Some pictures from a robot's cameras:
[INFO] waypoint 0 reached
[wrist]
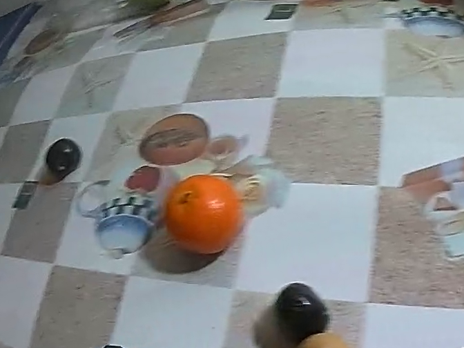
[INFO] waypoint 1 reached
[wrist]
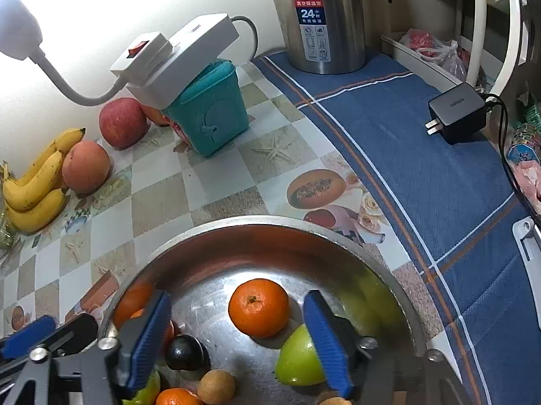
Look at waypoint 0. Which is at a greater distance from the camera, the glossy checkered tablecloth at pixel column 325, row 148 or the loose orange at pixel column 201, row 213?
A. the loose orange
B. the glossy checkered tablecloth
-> B
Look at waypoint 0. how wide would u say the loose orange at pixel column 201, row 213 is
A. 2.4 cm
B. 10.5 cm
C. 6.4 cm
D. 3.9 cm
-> D
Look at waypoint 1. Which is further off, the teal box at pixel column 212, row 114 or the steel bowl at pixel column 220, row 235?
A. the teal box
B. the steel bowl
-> A
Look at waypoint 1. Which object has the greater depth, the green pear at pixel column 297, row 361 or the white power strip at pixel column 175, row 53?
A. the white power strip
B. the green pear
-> A
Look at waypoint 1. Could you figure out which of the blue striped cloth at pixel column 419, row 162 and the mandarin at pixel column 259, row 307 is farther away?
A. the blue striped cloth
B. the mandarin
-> A
